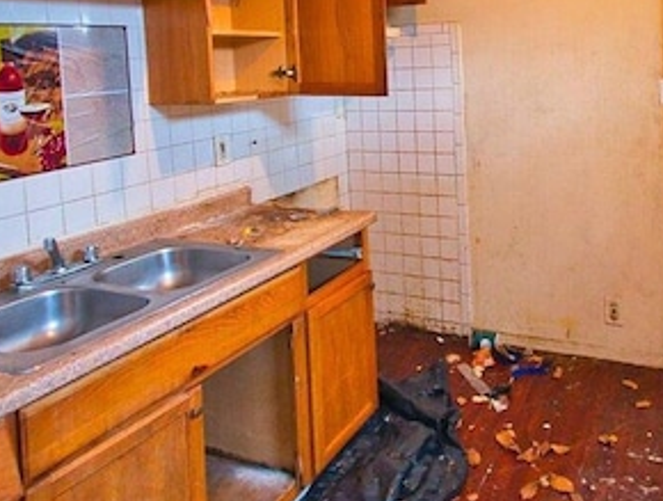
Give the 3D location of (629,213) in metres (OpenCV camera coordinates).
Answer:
(1.40, -0.17, 3.23)

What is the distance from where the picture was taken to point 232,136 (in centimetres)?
295

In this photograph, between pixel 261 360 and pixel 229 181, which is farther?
pixel 229 181

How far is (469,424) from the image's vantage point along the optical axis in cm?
299

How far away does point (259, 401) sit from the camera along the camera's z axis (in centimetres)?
247

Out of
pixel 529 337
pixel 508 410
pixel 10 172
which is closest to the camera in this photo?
pixel 10 172

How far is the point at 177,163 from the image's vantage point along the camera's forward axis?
8.89 feet

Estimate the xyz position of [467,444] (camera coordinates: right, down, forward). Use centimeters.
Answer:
(54, 75, 284)

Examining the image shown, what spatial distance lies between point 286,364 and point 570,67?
6.50ft

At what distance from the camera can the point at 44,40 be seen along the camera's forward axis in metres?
2.23

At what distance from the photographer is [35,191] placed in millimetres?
2234

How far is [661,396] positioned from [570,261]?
75 cm

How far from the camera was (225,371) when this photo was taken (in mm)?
2524

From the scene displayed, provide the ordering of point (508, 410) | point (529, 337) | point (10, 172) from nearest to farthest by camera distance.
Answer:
point (10, 172) < point (508, 410) < point (529, 337)

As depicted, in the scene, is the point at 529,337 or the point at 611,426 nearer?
the point at 611,426

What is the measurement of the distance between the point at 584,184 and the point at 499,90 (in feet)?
2.07

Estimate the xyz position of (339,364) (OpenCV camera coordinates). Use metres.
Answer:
(0.04, 0.39, 2.57)

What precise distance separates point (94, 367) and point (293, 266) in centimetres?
78

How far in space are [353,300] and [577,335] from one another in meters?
1.45

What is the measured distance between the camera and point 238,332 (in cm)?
208

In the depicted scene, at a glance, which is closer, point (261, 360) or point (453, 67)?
point (261, 360)

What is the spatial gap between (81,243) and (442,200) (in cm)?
195

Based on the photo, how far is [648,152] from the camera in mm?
3131
